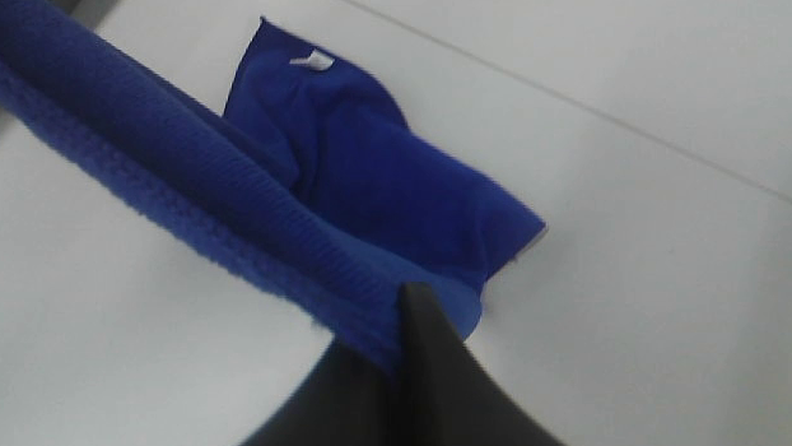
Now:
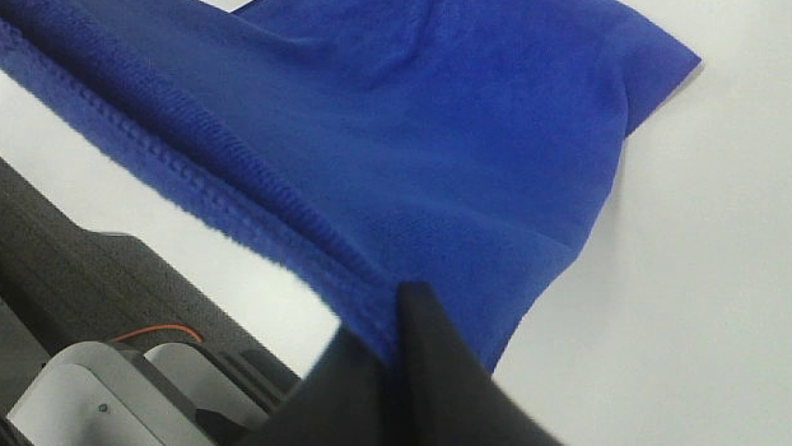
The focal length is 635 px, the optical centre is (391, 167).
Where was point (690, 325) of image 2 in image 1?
out of view
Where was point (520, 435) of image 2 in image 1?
on the gripper
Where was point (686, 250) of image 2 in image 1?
out of view
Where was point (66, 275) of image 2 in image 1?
out of view
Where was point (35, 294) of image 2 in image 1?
out of view
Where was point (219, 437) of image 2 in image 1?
out of view
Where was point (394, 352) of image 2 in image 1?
on the gripper
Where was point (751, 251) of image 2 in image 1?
out of view
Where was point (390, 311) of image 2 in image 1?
on the gripper
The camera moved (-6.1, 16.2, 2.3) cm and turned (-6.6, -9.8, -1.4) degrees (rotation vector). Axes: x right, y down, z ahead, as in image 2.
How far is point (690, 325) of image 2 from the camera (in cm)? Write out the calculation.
In image 1: out of view, so can't triangulate
Depth by eye ≈ 42.1 cm
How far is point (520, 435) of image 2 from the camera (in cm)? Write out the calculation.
In image 1: it moves with the camera, so can't triangulate
Depth by eye ≈ 7.2 cm
